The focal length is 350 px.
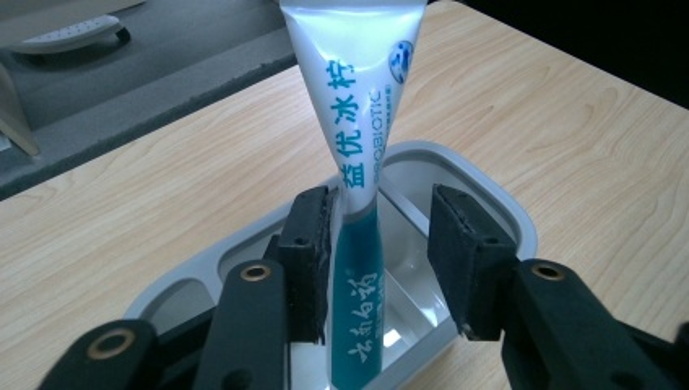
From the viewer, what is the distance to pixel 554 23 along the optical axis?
1074 mm

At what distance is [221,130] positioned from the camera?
1.094 feet

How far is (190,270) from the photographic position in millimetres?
128

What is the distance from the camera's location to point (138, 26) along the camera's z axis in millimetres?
1596

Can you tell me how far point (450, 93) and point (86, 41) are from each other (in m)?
1.605

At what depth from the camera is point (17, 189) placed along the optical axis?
1.089 m

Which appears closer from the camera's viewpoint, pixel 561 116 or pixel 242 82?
pixel 561 116

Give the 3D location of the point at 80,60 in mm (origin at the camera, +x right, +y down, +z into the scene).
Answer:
(-1097, -558, 1451)

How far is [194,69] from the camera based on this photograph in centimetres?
139.3

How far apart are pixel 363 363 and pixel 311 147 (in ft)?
0.688

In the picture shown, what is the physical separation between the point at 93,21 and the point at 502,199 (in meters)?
1.738

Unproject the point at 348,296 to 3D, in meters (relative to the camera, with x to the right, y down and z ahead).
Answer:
(0.001, 0.035, 0.121)

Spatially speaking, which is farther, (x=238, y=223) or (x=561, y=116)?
(x=561, y=116)

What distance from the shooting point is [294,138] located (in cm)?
32.3

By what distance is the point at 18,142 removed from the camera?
3.590 feet

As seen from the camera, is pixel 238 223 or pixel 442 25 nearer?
pixel 238 223

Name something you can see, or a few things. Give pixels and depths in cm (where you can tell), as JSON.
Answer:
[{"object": "toothpaste tube", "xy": [358, 147], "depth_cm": 8.8}, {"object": "grey holder", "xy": [496, 213]}]

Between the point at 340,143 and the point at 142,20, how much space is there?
6.480ft
